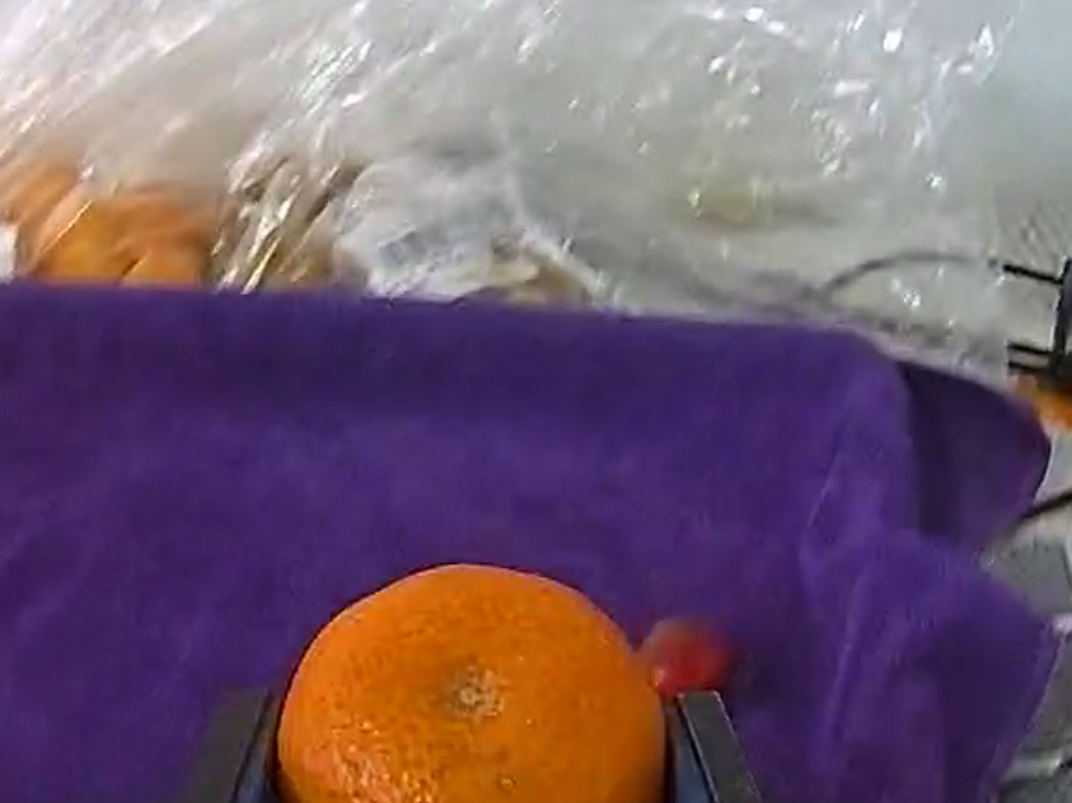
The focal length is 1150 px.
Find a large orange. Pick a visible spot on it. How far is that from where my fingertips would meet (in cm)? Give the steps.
Where the fingertips would meet: at (481, 748), depth ≈ 12.9 cm
Large orange: at (474, 729), depth ≈ 10.1 cm
Forward = object depth - fingertip depth = 10.1 - 12.9 = -2.8 cm
Right of the fingertips ≈ -0.1 cm
Down from the fingertips ≈ -1.0 cm
Straight-line distance = √(forward² + right² + down²) = √((-2.8)² + (-0.1)² + (-1.0)²) = 3.0 cm
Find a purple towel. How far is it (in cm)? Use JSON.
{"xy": [133, 494], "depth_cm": 31.5}
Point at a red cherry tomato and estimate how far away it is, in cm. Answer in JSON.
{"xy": [683, 654], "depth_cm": 23.3}
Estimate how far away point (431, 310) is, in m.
0.322
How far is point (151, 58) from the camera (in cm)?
40.1
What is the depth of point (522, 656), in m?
0.107
